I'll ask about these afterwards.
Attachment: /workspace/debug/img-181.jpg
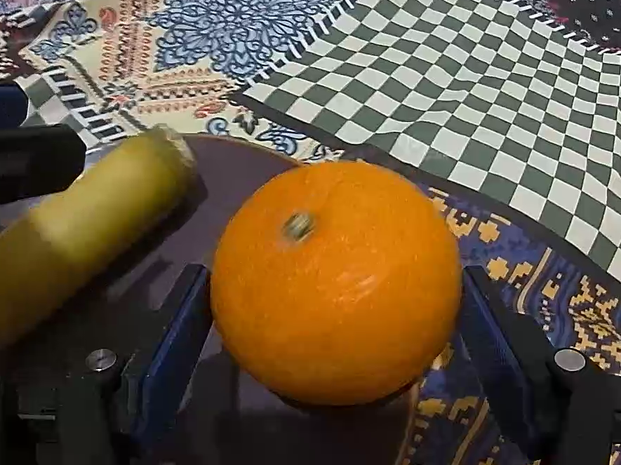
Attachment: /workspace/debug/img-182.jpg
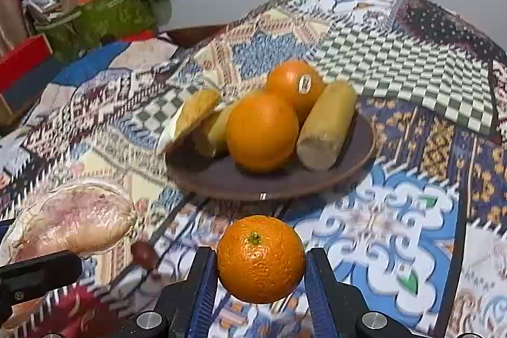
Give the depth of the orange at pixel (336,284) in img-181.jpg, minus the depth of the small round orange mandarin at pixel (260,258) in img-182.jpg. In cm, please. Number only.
-2.2

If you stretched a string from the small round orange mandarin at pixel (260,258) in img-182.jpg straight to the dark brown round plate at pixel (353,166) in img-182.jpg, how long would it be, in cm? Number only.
15.8

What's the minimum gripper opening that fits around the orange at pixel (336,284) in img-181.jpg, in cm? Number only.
6.1

